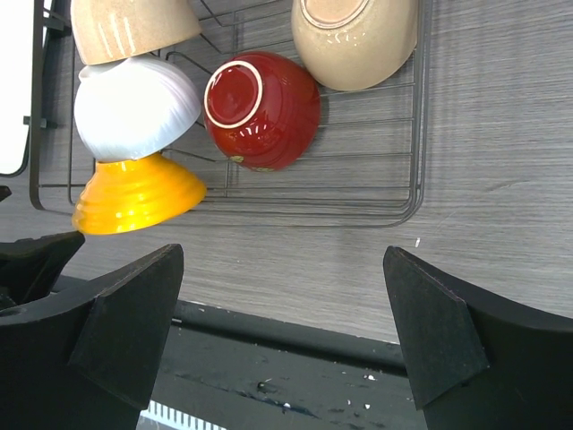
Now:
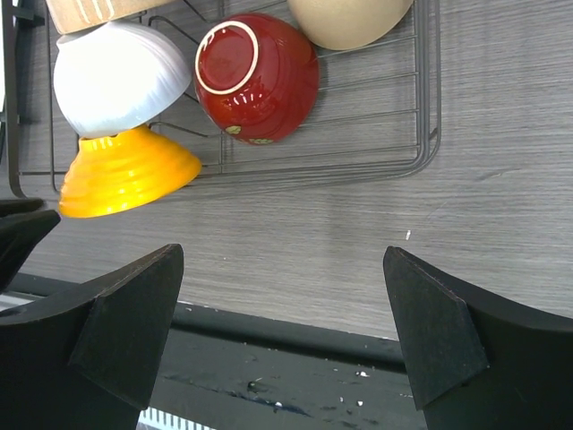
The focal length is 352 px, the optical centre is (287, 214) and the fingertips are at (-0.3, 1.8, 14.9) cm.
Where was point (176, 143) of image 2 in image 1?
[185, 169]
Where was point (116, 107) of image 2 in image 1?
[131, 136]
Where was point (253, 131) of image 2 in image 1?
[256, 160]
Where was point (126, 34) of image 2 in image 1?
[144, 70]
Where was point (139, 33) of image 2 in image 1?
[155, 69]
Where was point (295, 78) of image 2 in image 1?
[297, 114]
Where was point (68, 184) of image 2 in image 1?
[83, 202]
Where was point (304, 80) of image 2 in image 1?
[306, 116]
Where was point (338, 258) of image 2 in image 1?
[349, 263]
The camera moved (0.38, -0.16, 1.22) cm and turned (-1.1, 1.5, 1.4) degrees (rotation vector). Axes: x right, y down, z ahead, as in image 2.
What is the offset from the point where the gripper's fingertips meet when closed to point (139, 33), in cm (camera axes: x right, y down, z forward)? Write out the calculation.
Match in image 1: (155, 69)
Lens distortion: too large to triangulate
Depth by eye ≈ 27.4 cm
Right of the camera ≈ -11.7 cm
Down from the camera ≈ -14.3 cm
From the fingertips = (right, down, depth) - fingertips = (-11.7, -14.3, 27.4) - (-0.3, 1.8, 14.9) = (-11.4, -16.1, 12.5) cm
Between the fingers? no
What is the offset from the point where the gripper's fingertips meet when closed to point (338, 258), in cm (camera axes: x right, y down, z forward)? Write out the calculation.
Match in image 1: (349, 263)
Lens distortion: small
Without the rotation = (349, 263) rotated by (1.1, -1.5, -1.4) degrees = (340, 255)
Disparity in y = 255 - 258 = -3 px, too small to triangulate
Depth by eye ≈ 33.2 cm
Right of the camera = (x - centre x) · depth / focal length = (338 - 287) · 33.2 / 352 = 4.8 cm
Down from the camera = (y - centre y) · depth / focal length = (258 - 214) · 33.2 / 352 = 4.2 cm
From the fingertips = (right, down, depth) - fingertips = (4.8, 4.2, 33.2) - (-0.3, 1.8, 14.9) = (5.1, 2.4, 18.3) cm
Between the fingers? no
